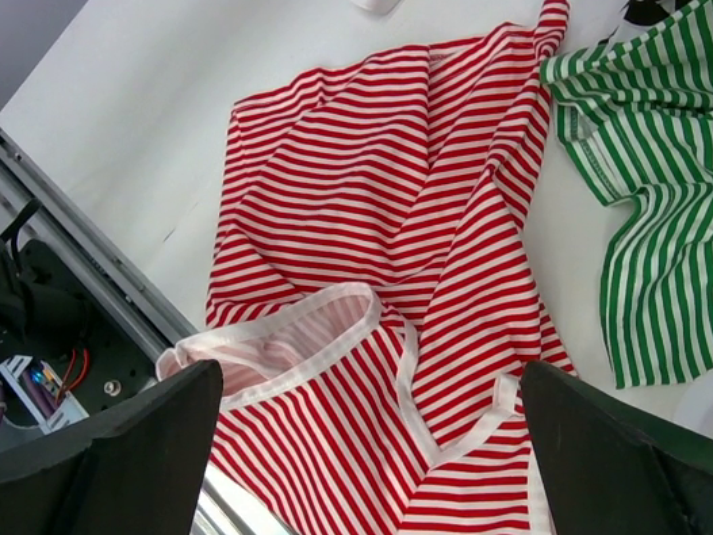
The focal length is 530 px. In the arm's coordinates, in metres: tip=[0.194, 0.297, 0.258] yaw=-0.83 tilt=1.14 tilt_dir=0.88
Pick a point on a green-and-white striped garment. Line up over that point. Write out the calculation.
Green-and-white striped garment: at (682, 117)
Going straight down, the gripper lands at: (472, 412)
Offset right in the image ~ 0.152 m
Offset up in the image ~ 0.189 m
Image right, in the arm's axes = (cos(yaw), sin(yaw)) = (cos(-0.83), sin(-0.83)) = (0.675, -0.738)
Image up, in the arm's axes = (-sin(yaw), cos(yaw)) = (0.738, 0.675)
Move = offset right * image right + offset up * image up = 0.152 * (0.675, -0.738) + 0.189 * (0.738, 0.675) = (0.242, 0.015) m
New position = tip + move = (0.194, 0.297) + (0.242, 0.015) = (0.436, 0.312) m
Distance to move = sqrt(0.242**2 + 0.015**2) = 0.242 m
Lined up already (within 0.02 m)? 0.242 >= 0.02, so no
